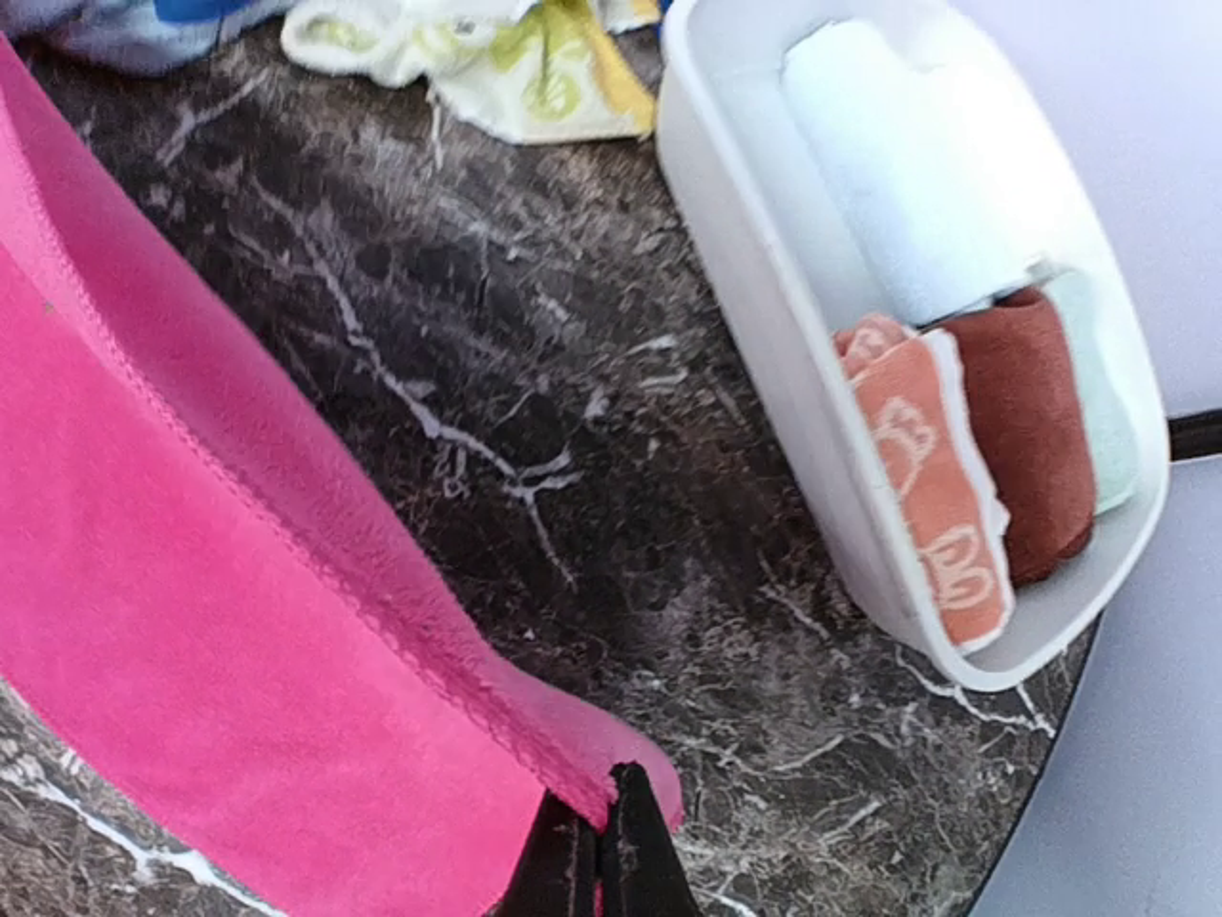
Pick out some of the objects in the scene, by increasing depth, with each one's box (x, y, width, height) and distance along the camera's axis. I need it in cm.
1. white plastic basket: [657, 0, 512, 692], 22.5 cm
2. orange towel: [834, 315, 180, 338], 23.4 cm
3. brown towel: [941, 288, 155, 297], 27.7 cm
4. yellow and white cloth: [281, 0, 378, 143], 27.7 cm
5. white towel: [781, 21, 250, 306], 28.9 cm
6. light green towel: [1043, 271, 95, 243], 30.7 cm

